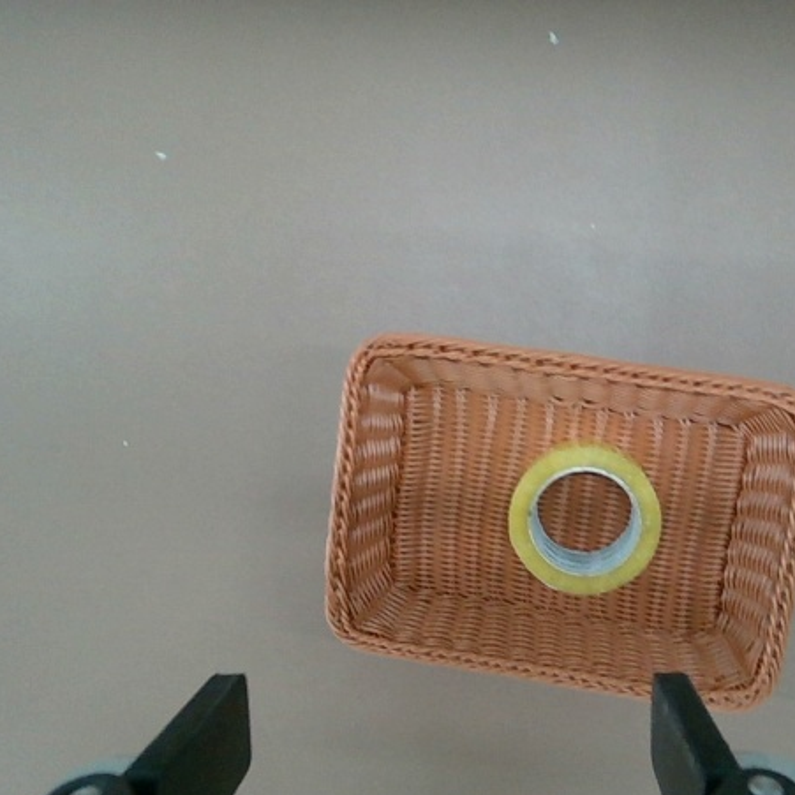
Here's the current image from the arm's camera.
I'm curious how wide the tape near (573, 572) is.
Roughly 10.9 centimetres
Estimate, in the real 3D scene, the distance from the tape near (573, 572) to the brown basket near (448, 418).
Roughly 15.6 centimetres
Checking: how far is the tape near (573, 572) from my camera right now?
Roughly 51.0 centimetres
